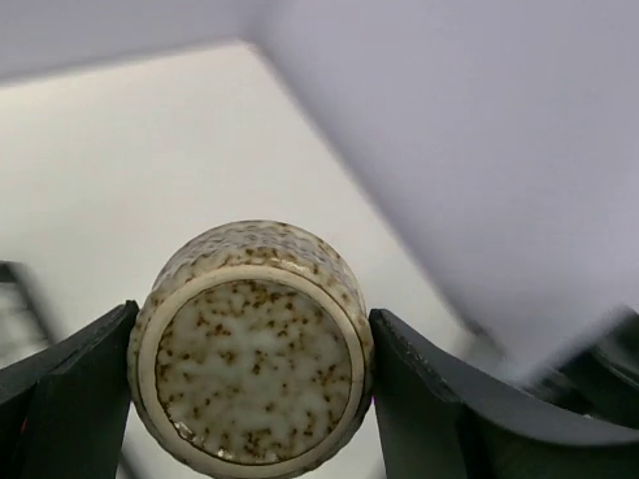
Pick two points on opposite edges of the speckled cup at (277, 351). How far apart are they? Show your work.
Physical span ≈ 6.1 cm
Opposite edges: (129, 351), (372, 351)
Apparent span = 372 - 129 = 243 px
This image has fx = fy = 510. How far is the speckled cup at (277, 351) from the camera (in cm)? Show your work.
Distance = focal length · physical span / apparent span = 510 · 6.1 / 243 = 12.8 cm
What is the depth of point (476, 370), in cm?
9.5
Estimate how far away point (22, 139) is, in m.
0.614
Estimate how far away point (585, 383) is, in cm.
33.5
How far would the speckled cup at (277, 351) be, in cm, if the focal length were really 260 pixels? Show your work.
Distance = focal length · physical span / apparent span = 260 · 6.1 / 243 = 6.5 cm
